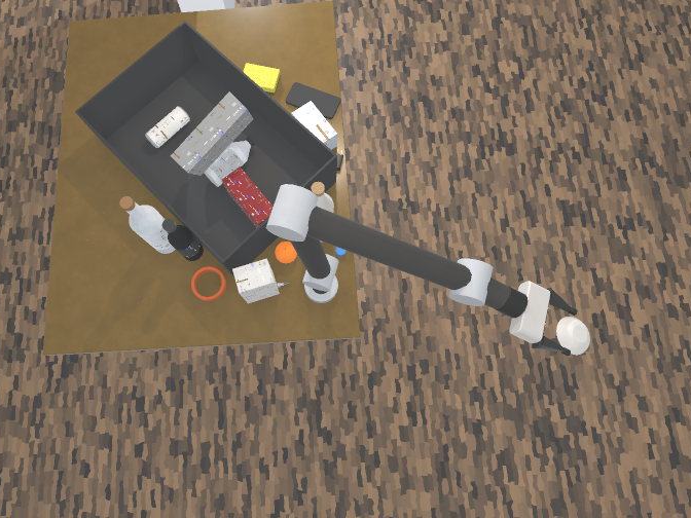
(1) need distance the box near (248, 196) to the sponge near (263, 76)
Tell me briefly.
Solution: Straight line: 0.42 m.
(2) Based on this photo, what's the distance between the spot at pixel (162, 50) and the bottle near (229, 160)? Tell me briefly.
Solution: Around 0.37 m.
(3) The box near (248, 196) is how far from the camera? Answer in a sentence.
Solution: The camera is 1.33 m from the box near (248, 196).
(4) How far is it from the spot at pixel (217, 232) over to the spot at pixel (285, 163)? Answer in a sentence.
Solution: It comes to 0.28 m.
